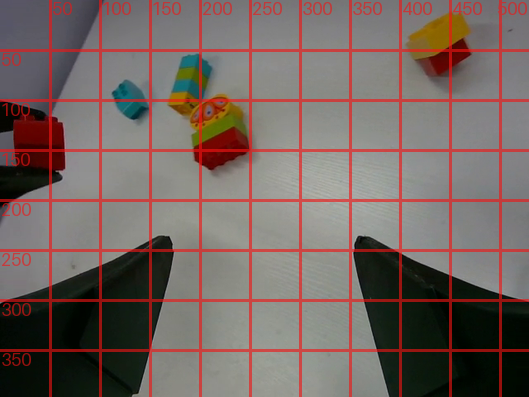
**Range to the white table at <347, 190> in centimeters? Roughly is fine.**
33

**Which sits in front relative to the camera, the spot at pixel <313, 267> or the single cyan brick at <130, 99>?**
spot at pixel <313, 267>

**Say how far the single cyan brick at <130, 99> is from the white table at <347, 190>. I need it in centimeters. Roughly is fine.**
36

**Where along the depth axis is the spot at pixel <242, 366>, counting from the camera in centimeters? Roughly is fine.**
33

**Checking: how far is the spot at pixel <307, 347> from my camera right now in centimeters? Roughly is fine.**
31

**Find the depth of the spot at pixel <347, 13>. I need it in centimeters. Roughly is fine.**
39

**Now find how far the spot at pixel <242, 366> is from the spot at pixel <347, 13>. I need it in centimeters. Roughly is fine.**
42

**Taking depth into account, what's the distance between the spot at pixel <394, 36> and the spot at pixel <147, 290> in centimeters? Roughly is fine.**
36

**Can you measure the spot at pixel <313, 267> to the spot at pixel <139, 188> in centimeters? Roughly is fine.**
29

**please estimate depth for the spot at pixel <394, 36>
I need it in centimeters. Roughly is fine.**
35

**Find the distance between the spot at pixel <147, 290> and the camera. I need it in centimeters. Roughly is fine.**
12

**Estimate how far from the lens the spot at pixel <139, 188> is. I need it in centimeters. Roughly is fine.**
48

